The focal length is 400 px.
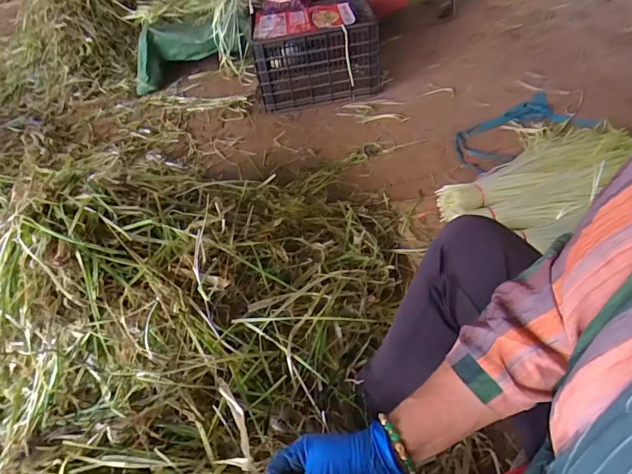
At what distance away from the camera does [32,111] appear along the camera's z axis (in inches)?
66.26

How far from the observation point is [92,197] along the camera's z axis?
78.4cm

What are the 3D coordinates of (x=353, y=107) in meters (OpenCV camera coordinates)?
(0.145, -0.508, 1.557)

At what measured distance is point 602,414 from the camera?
24.6 centimetres

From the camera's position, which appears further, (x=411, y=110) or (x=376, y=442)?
(x=411, y=110)

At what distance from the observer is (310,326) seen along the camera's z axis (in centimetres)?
78.7

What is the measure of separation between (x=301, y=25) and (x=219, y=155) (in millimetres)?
540

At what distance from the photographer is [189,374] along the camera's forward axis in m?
0.693

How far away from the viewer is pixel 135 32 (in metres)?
1.781

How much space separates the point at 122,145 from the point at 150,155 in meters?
0.165

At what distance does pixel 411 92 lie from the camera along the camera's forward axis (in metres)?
1.578

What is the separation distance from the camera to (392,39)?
187.2cm

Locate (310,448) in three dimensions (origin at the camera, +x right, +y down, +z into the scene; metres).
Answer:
(-0.005, 0.204, 0.382)

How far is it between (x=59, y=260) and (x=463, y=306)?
0.672 meters

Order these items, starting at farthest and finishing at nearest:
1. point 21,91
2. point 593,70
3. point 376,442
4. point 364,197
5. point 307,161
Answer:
point 21,91
point 593,70
point 307,161
point 364,197
point 376,442

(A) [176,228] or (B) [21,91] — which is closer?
(A) [176,228]

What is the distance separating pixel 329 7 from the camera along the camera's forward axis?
1509 millimetres

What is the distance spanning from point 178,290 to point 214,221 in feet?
0.572

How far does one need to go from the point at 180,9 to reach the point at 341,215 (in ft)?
4.230

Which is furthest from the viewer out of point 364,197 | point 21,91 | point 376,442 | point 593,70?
point 21,91

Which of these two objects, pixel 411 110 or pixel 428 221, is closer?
pixel 428 221

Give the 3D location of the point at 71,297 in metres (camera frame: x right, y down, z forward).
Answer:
(-0.430, 0.107, 0.699)

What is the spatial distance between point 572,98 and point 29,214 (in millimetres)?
1615
